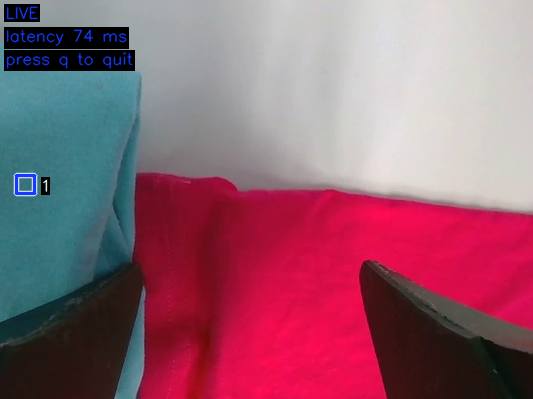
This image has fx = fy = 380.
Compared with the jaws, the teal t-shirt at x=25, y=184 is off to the left.
